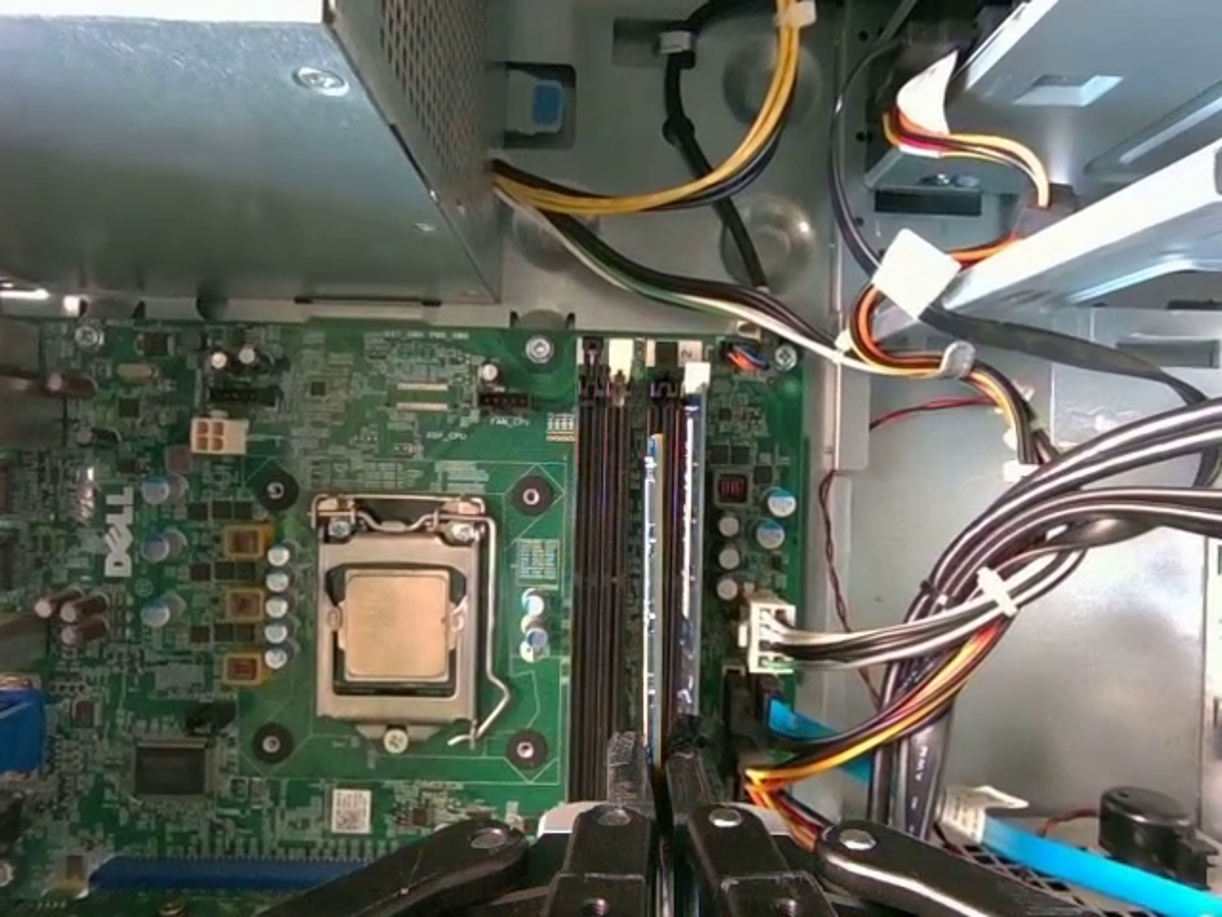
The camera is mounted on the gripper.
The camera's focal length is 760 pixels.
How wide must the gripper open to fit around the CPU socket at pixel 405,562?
A gripper closing on the CPU socket at pixel 405,562 needs an opening of about 5.0 cm.

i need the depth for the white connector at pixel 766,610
The z-distance from the camera to the white connector at pixel 766,610 is 20.5 cm.

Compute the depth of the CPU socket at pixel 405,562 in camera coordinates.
The range from the camera to the CPU socket at pixel 405,562 is 22.0 cm.

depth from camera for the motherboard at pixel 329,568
Seen from the camera, the motherboard at pixel 329,568 lies at a depth of 22.0 cm.

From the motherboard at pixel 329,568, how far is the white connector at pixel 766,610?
The distance separating the motherboard at pixel 329,568 and the white connector at pixel 766,610 is roughly 12.5 cm.

